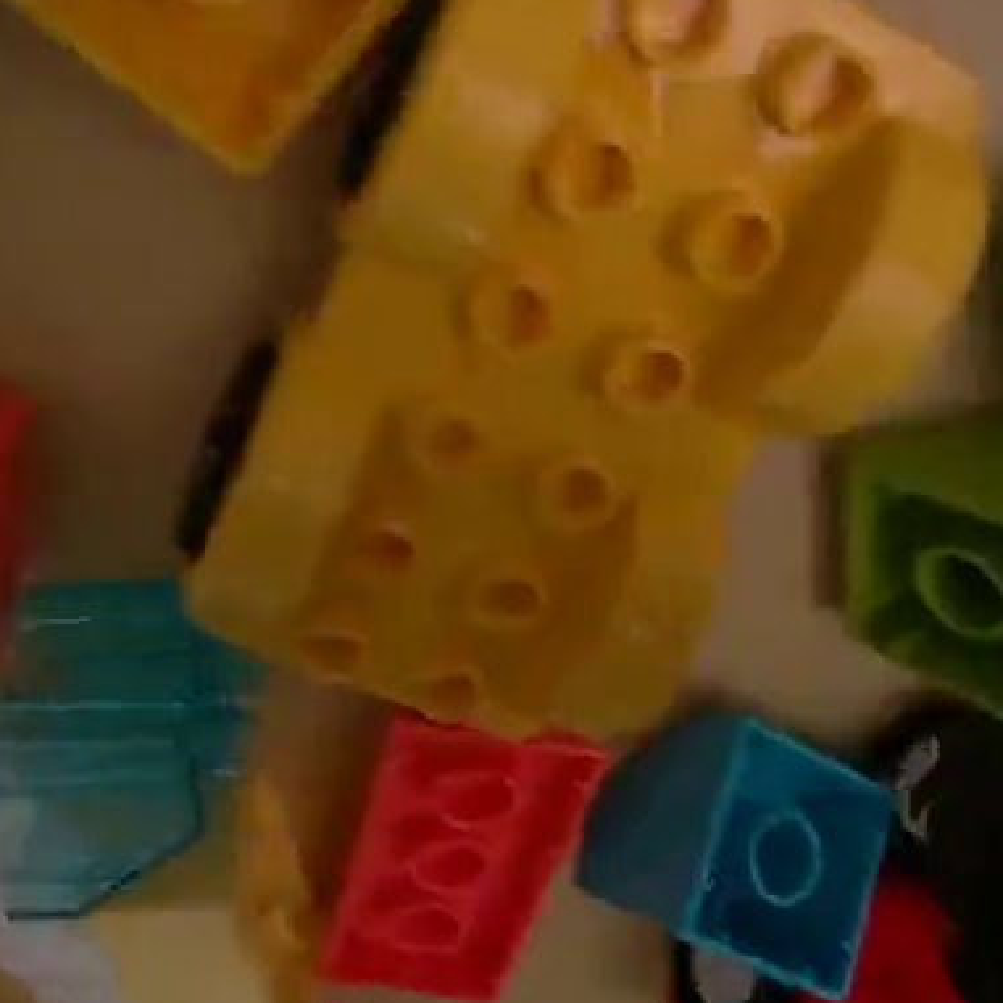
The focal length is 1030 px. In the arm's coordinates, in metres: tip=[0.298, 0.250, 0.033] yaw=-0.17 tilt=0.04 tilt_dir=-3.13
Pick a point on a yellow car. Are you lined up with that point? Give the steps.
Yellow car: pixel (546, 359)
Going straight down, the gripper lands at: (453, 610)
Gap right in the picture ≈ 0.010 m
Gap up in the picture ≈ 0.031 m
Picture right, in the arm's axes = (cos(yaw), sin(yaw)) = (cos(-0.17), sin(-0.17)) = (0.986, -0.169)
Picture up, in the arm's axes = (-sin(yaw), cos(yaw)) = (0.169, 0.986)
Move = gap right × picture right + gap up × picture up = 0.010 × (0.986, -0.169) + 0.031 × (0.169, 0.986) = (0.015, 0.029) m
Target = tip + move = (0.298, 0.250) + (0.015, 0.029) = (0.313, 0.279) m
Length of the move = √(0.015² + 0.029²) = 0.033 m
Lined up (within 0.02 m)? 0.033 ≥ 0.02, so no
